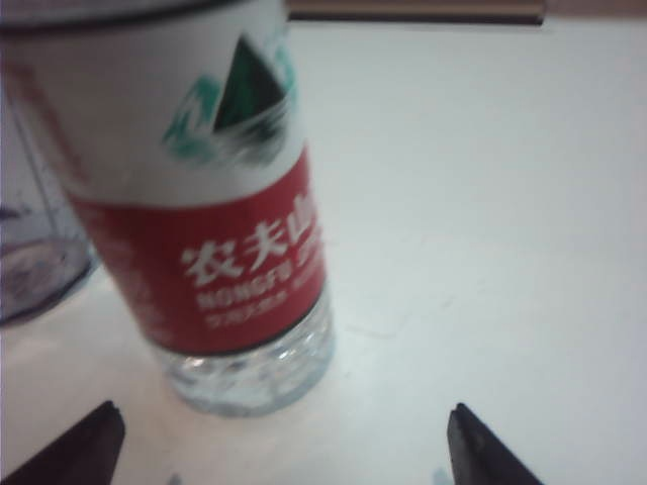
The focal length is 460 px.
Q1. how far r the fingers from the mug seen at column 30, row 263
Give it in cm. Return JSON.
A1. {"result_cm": 15.1}

